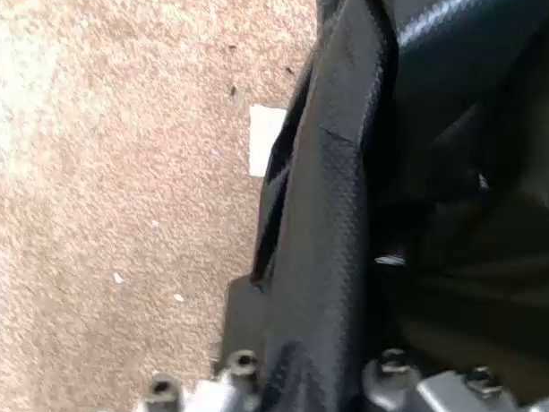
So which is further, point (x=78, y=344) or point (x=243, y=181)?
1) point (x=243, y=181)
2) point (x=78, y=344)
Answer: 1
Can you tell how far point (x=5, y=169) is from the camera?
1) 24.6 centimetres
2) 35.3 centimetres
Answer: 2
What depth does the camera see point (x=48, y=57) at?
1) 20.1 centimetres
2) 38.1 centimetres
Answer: 2
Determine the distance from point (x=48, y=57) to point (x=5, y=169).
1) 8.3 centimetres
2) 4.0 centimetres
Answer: 1
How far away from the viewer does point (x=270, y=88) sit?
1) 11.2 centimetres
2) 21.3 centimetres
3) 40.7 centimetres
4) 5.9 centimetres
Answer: 3
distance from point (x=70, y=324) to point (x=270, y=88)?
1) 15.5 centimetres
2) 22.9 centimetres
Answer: 2
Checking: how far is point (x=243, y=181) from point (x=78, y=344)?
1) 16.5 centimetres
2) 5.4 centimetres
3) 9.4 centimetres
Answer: 1
